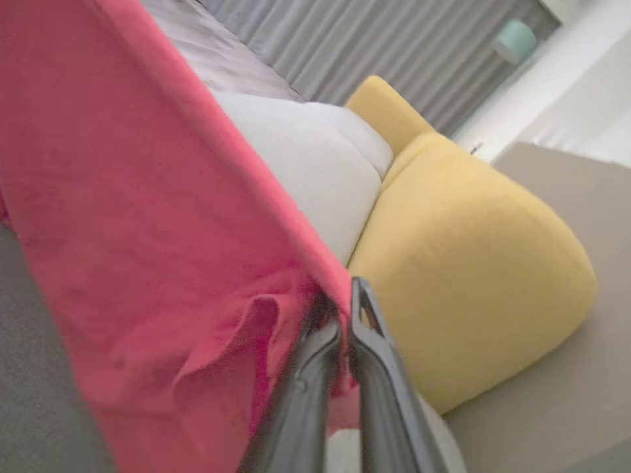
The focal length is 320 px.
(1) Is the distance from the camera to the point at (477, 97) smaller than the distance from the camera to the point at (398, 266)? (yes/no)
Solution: No
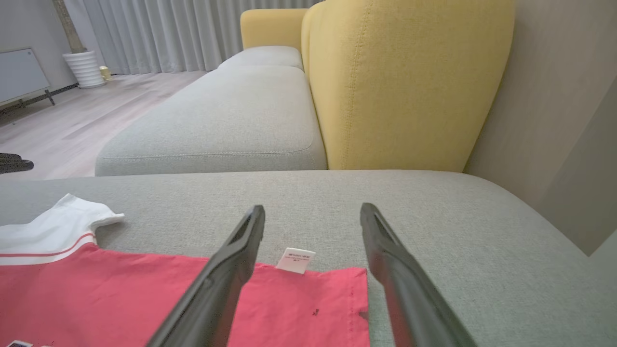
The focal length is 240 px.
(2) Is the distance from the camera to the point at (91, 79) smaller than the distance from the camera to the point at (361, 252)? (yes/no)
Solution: No
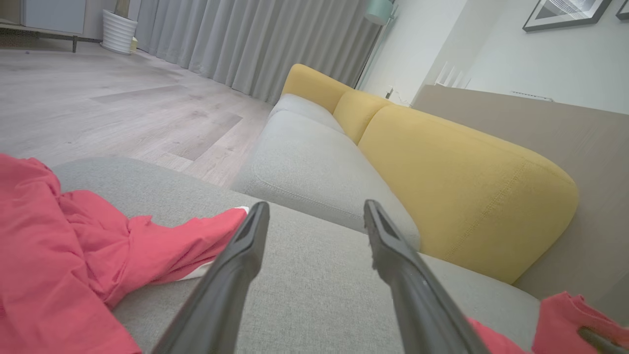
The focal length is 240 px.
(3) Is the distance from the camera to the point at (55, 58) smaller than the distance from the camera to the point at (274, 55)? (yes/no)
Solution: Yes
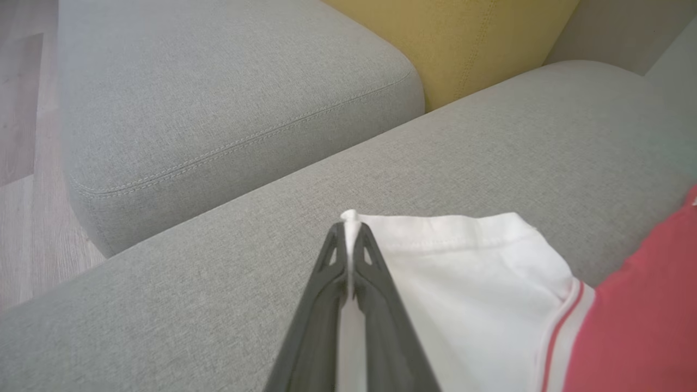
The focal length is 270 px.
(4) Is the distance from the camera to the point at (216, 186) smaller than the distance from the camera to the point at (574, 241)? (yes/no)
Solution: No
